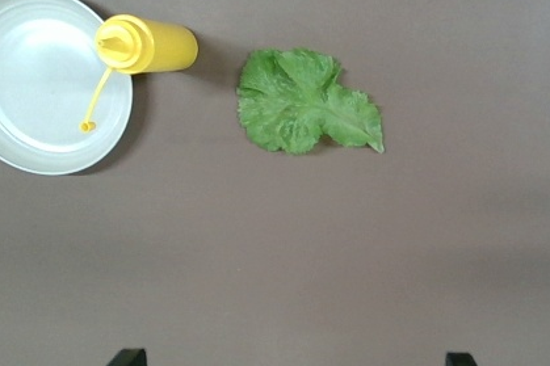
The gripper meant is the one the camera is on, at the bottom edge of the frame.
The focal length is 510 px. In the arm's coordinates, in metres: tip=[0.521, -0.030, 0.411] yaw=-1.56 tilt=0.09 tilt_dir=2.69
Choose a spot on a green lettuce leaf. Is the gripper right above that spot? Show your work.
Green lettuce leaf: at (294, 101)
Going straight down, the gripper lands at: (336, 158)
Error right in the image ≈ -0.043 m
Error up in the image ≈ 0.064 m
Image right, in the arm's axes = (cos(yaw), sin(yaw)) = (cos(-1.56), sin(-1.56)) = (0.011, -1.000)
Image up, in the arm's axes = (-sin(yaw), cos(yaw)) = (1.000, 0.011)
Move = error right * image right + error up * image up = -0.043 * (0.011, -1.000) + 0.064 * (1.000, 0.011) = (0.064, 0.044) m
New position = tip + move = (0.521, -0.030) + (0.064, 0.044) = (0.585, 0.014) m
Distance to move = sqrt(0.064^2 + 0.044^2) = 0.078 m
Lined up (within 0.02 m)? 0.078 >= 0.02, so no
